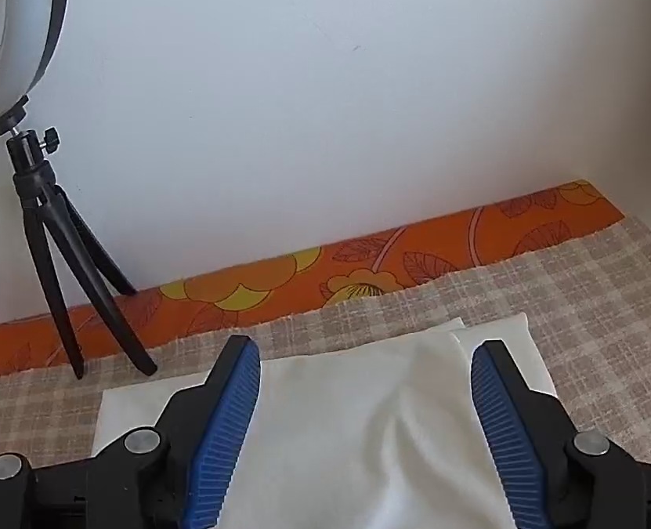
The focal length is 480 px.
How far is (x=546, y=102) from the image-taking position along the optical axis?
0.433m

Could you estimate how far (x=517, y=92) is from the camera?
423 millimetres

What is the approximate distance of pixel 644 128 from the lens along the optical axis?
46.0 centimetres

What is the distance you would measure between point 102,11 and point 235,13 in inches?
4.34

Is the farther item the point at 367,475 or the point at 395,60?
the point at 395,60

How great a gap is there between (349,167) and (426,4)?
0.163 m

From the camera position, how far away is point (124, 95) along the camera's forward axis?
0.361 metres

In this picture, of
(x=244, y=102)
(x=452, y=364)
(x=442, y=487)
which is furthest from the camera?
(x=244, y=102)

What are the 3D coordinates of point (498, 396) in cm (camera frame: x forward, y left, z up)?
(9.5, -3.6, -2.8)

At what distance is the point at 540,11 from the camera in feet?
1.260

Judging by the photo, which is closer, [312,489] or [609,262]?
[312,489]

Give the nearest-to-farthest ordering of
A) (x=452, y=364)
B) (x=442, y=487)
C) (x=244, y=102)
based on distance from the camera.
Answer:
1. (x=442, y=487)
2. (x=452, y=364)
3. (x=244, y=102)

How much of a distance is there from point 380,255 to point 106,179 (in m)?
0.267

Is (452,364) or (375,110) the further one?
(375,110)

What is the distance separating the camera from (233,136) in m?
0.402

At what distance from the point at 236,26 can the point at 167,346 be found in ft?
0.909

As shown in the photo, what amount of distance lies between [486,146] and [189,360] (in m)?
0.340

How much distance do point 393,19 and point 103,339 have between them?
39.0 cm

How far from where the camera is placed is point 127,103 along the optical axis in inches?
14.38

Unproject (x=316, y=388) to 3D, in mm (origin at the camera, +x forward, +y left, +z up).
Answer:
(284, 6, -74)

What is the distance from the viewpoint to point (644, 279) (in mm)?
370

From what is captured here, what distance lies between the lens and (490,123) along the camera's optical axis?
0.436 meters

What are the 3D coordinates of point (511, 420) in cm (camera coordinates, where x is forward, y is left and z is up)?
(8.6, -3.5, -3.1)
